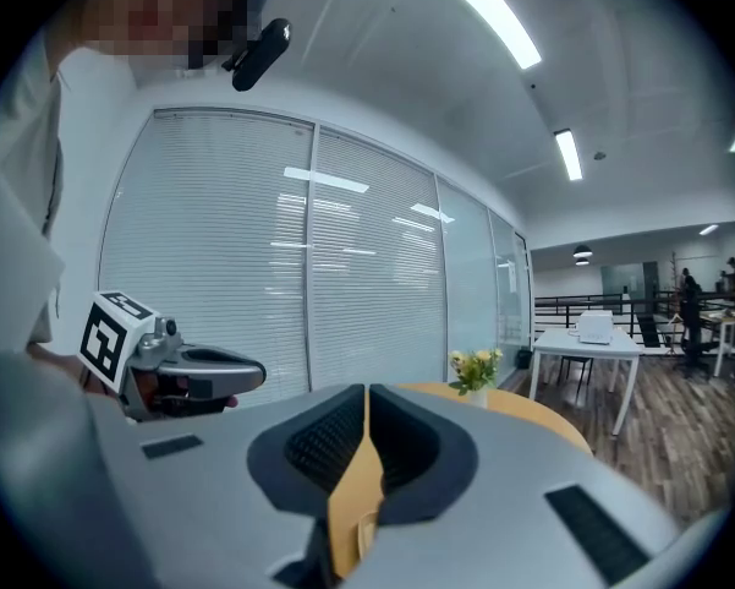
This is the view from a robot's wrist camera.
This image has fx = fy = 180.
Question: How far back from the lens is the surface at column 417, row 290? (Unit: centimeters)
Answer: I'd estimate 130.0cm.

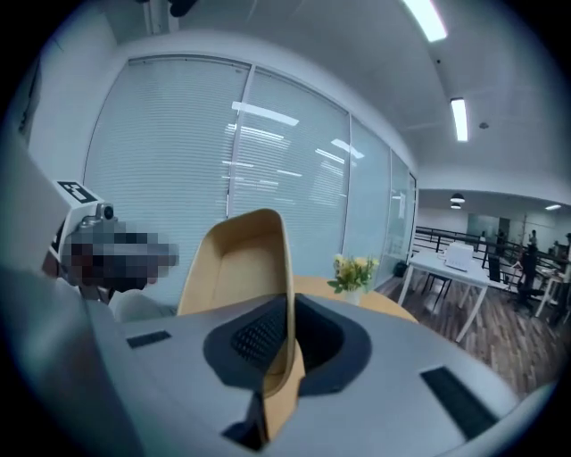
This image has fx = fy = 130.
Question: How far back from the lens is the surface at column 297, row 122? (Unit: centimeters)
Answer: I'd estimate 93.5cm.

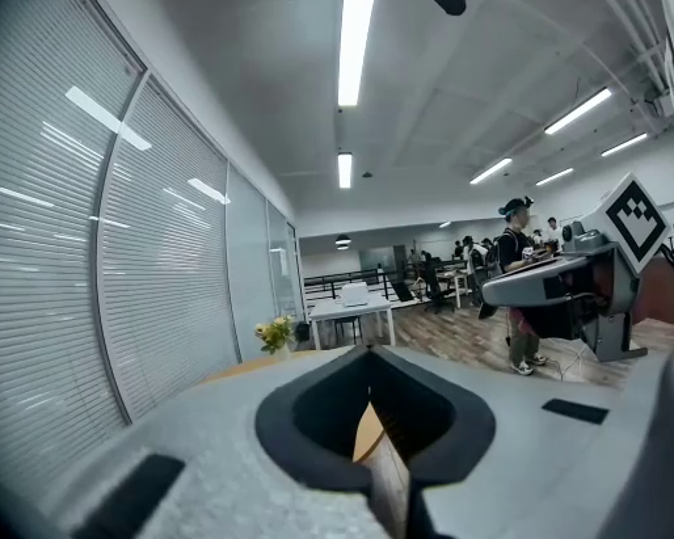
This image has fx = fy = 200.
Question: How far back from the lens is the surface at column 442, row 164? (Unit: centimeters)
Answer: I'd estimate 411.7cm.

